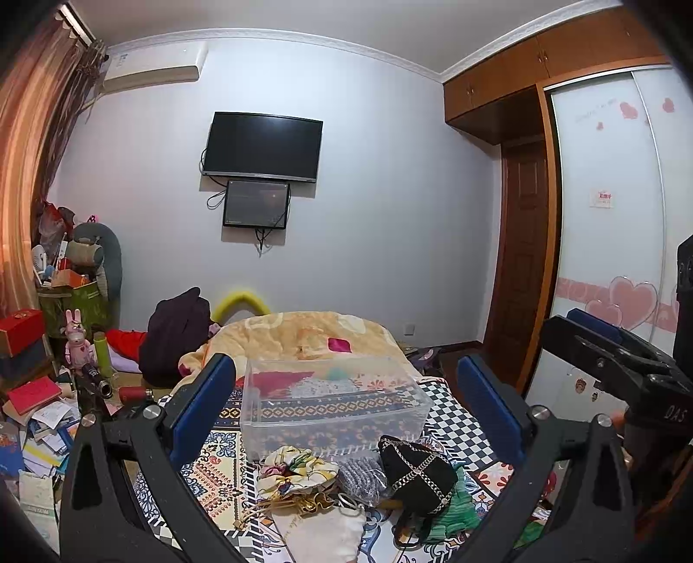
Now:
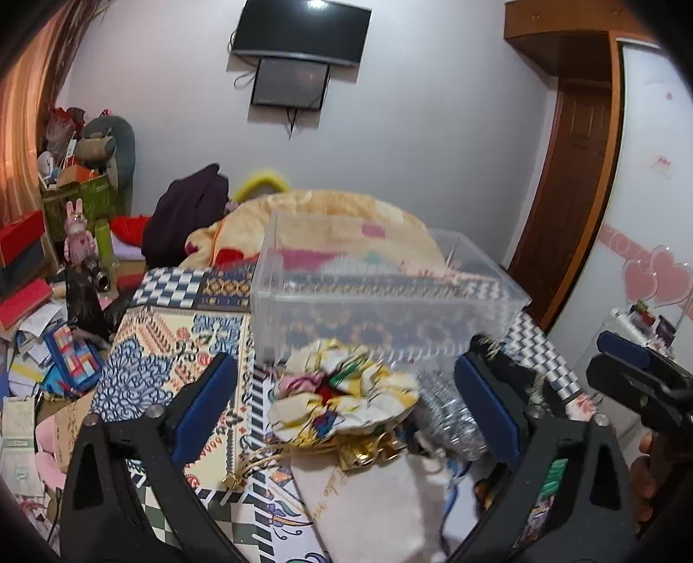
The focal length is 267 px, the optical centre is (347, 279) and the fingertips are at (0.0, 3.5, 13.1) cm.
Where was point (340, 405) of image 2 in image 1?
[292, 479]
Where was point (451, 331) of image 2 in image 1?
[383, 431]
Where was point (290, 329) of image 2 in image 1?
[267, 440]
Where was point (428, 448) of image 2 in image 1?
[349, 503]
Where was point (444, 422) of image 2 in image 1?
[356, 488]
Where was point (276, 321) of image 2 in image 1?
[258, 437]
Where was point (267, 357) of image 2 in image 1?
[254, 457]
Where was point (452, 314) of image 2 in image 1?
[385, 419]
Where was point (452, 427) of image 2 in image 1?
[360, 490]
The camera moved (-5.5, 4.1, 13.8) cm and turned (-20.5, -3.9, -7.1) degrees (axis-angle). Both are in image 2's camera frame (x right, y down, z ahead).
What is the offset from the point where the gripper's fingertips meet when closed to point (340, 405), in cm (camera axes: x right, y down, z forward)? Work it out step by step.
Match in image 1: (292, 479)
Lens distortion: too large to triangulate
Estimated depth ≈ 13.3 cm
Right of the camera ≈ -0.4 cm
Down from the camera ≈ 6.8 cm
From the fingertips = (right, down, depth) - fingertips = (-0.4, 6.8, 13.3) - (0.0, 3.5, 13.1) = (-0.4, 3.3, 0.2) cm
Would the fingertips close on that exact spot? no
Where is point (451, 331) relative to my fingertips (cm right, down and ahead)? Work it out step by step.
Match in image 1: (383, 431)
Lens distortion: too large to triangulate
Estimated depth ≈ 22.4 cm
Right of the camera ≈ 9.3 cm
Down from the camera ≈ 4.7 cm
From the fingertips = (right, down, depth) - fingertips = (9.3, 4.7, 22.4) - (0.0, 3.5, 13.1) = (9.3, 1.2, 9.3) cm
Would the fingertips close on that exact spot? no
